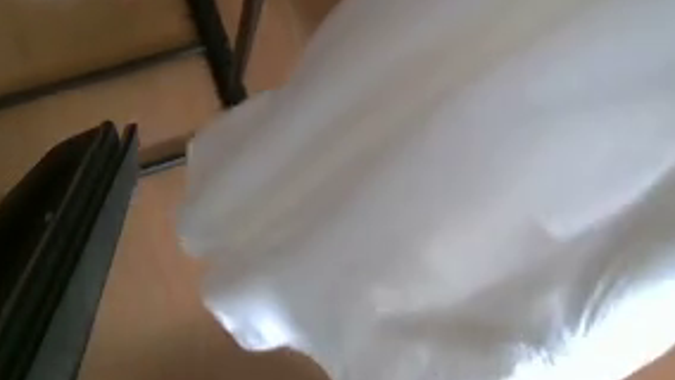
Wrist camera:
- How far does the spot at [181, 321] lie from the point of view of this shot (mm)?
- Roughly 1202 mm.
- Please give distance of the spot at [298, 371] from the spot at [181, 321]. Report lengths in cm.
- Roughly 19.4 cm.
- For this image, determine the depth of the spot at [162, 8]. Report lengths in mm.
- Roughly 1292 mm.
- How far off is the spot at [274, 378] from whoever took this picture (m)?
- Roughly 1.212 m.
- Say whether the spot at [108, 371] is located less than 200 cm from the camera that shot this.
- Yes.
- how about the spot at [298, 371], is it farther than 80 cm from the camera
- Yes.
